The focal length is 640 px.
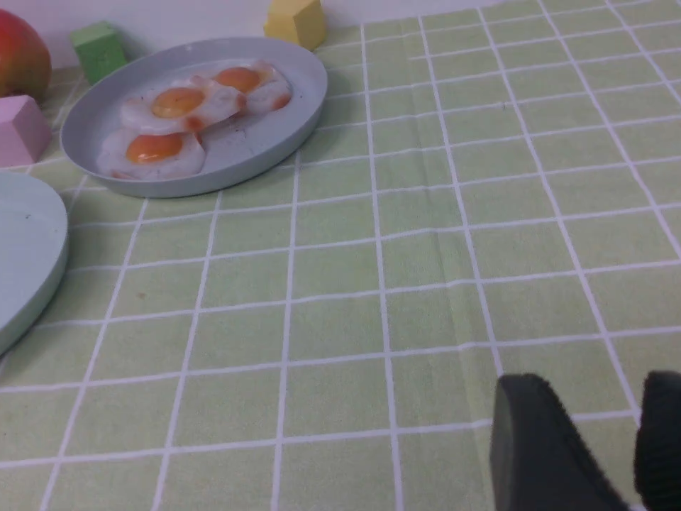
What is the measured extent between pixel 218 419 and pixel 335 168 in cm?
18.3

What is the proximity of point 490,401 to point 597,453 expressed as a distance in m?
0.044

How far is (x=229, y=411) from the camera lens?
28.2 cm

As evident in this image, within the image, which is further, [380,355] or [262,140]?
[262,140]

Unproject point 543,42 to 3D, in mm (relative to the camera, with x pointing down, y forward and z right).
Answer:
(-156, 477, 148)

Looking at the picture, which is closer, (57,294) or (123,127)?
(57,294)

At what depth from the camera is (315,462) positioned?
258 mm

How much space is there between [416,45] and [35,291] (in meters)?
0.331

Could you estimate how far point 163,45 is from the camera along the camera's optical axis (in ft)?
1.850

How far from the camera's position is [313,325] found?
0.310m

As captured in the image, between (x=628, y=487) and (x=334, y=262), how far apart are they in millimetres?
171

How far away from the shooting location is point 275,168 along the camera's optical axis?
16.19 inches

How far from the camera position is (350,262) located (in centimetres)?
33.9

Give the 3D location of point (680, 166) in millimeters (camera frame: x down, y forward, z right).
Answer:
(-49, 356, 186)

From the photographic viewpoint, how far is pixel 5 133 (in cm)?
44.2

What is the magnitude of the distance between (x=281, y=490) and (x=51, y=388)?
13.0cm

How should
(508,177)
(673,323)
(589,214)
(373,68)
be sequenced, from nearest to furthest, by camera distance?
1. (673,323)
2. (589,214)
3. (508,177)
4. (373,68)

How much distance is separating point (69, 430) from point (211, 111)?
23.5cm

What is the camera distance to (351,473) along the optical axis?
253 mm

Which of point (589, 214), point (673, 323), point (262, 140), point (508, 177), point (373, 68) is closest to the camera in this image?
point (673, 323)

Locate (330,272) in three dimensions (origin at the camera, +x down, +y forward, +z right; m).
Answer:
(0.009, 0.335, -0.005)

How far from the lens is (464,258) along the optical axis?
0.329 meters
